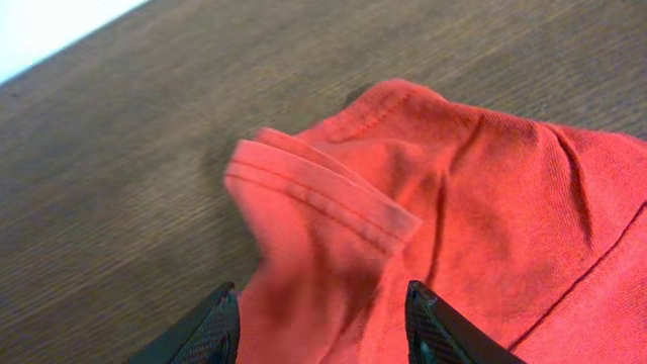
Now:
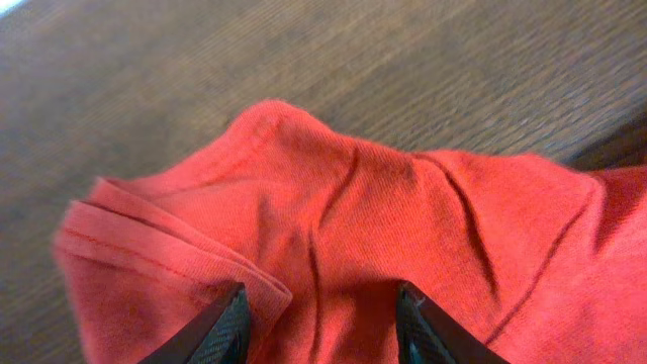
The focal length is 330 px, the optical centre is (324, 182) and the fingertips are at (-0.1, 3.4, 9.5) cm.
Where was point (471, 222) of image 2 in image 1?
[576, 178]
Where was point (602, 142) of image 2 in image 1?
out of view
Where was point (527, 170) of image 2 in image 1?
[621, 144]
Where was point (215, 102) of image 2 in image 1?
[339, 77]
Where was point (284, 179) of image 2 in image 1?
[412, 139]
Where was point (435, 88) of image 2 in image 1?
[534, 78]
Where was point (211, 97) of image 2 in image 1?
[336, 73]
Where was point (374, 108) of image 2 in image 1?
[479, 91]
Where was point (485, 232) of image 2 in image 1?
[587, 186]
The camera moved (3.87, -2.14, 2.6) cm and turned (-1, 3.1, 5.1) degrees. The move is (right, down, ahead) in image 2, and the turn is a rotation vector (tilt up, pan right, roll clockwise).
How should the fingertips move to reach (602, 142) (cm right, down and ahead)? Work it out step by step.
Match in image 1: out of view, so can't triangulate
Depth ≈ 10.7 cm
Right of the camera = (x − centre x) × depth / focal length = (602 − 324) × 10.7 / 330 = 9.0 cm
Down from the camera = (y − centre y) × depth / focal length = (142 − 182) × 10.7 / 330 = -1.3 cm
Offset = (right, down, depth) − fingertips = (9.0, -1.3, 10.7) − (-0.1, 3.4, 9.5) = (9.1, -4.7, 1.2) cm
Between the fingers? no
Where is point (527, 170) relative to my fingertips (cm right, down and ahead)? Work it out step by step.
Match in image 1: (621, 144)
Lens distortion: small
Corrected for the turn = (621, 144) rotated by (1, -3.1, -5.1) degrees = (586, 116)
Shift in x = 586 − 527 = 59 px
Pixels from centre = 586 − 324 = 262 px
Depth = (focal length × move right − pixels from centre × move ahead) / shift = (330 × 3.87 − 262 × 2.6) / 59 = (1277.1 − 681.2) / 59 = 595.9 / 59 = 10.1 cm
Right of the camera = (x − centre x) × depth / focal length = (527 − 324) × 10.1 / 330 = 6.2 cm
Down from the camera = (y − centre y) × depth / focal length = (170 − 182) × 10.1 / 330 = -0.4 cm
Offset = (right, down, depth) − fingertips = (6.2, -0.4, 10.1) − (-0.1, 3.4, 9.5) = (6.3, -3.8, 0.6) cm
Between the fingers? no
